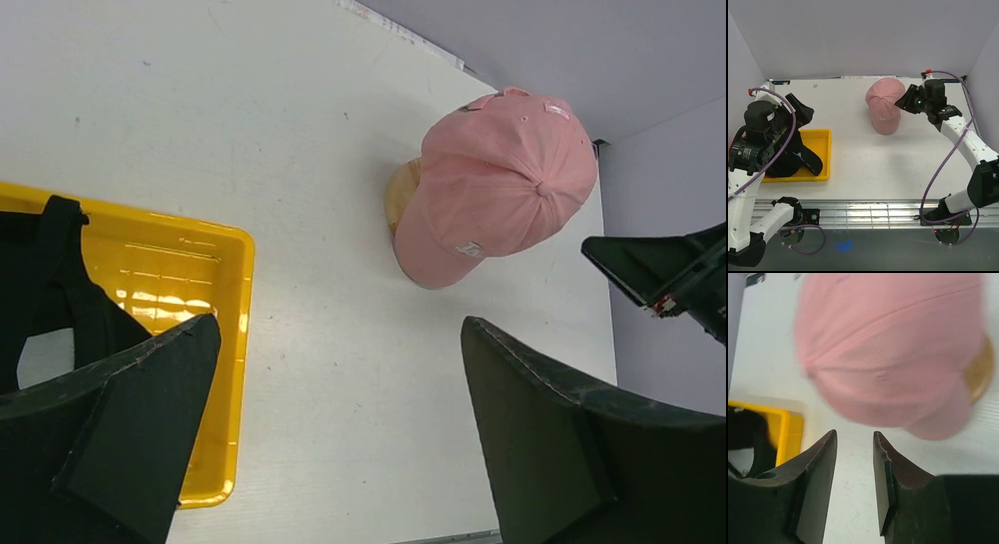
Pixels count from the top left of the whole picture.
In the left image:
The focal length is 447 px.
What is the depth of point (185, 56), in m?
0.499
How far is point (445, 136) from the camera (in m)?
0.483
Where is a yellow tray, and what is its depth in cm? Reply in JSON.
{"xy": [170, 272], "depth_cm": 44.6}
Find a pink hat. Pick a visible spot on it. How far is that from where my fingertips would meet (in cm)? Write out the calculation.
Where the fingertips would meet: pixel (338, 326), depth ≈ 14.9 cm
Pink hat: pixel (505, 181), depth ≈ 43.5 cm
Ahead = object depth - fingertip depth = 43.5 - 14.9 = 28.6 cm
Right of the fingertips ≈ 15.3 cm
Down from the fingertips ≈ -10.9 cm
Total distance = sqrt(ahead^2 + right^2 + down^2) = sqrt(28.6^2 + 15.3^2 + (-10.9)^2) = 34.2 cm
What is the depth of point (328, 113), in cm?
58.5
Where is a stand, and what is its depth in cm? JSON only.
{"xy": [397, 195], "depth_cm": 59.1}
